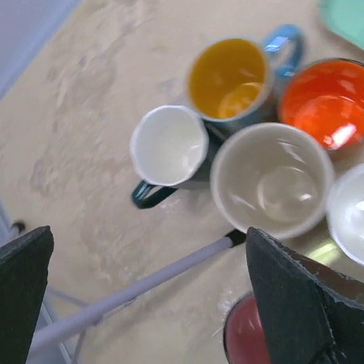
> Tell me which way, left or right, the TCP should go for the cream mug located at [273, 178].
Right, that's it.
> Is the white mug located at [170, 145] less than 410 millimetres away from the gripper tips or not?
yes
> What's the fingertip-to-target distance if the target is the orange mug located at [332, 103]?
The fingertips are 296 millimetres from the orange mug located at [332, 103].
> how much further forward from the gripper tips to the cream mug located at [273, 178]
Looks like 125 millimetres.
